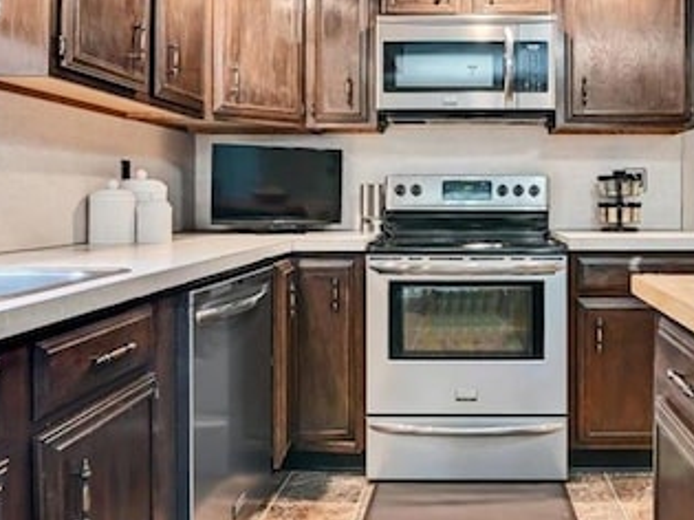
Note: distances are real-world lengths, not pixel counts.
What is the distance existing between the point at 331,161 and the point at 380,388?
1.11 m

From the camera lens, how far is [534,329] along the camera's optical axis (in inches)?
99.2

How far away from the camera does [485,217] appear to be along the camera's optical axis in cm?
296

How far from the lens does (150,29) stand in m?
2.28

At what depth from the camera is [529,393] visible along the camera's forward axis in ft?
8.31

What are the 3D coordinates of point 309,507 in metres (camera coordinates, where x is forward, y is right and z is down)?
(2.54, -0.11, 0.86)

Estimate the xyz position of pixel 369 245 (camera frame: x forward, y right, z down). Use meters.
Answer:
(2.63, 0.10, -0.06)

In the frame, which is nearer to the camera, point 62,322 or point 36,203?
point 62,322

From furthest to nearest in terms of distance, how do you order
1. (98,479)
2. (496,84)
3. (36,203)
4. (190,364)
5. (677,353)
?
(496,84) > (36,203) > (190,364) > (98,479) > (677,353)

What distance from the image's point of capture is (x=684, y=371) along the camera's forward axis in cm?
114

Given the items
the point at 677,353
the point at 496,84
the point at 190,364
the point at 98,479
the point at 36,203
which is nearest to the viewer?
the point at 677,353

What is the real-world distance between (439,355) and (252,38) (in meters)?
1.49

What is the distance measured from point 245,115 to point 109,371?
4.96 feet

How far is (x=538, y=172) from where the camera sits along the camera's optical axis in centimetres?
302

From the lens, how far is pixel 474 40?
2.65 m

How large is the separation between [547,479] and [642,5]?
1968mm

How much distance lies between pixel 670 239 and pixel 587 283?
0.38m

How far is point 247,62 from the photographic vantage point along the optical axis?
2775 millimetres

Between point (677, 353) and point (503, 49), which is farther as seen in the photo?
point (503, 49)

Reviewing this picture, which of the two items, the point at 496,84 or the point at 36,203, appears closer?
the point at 36,203

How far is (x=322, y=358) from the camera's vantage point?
8.88ft

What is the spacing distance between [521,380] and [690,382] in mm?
1454

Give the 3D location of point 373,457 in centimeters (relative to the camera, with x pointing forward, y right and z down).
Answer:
(268, 12, 74)
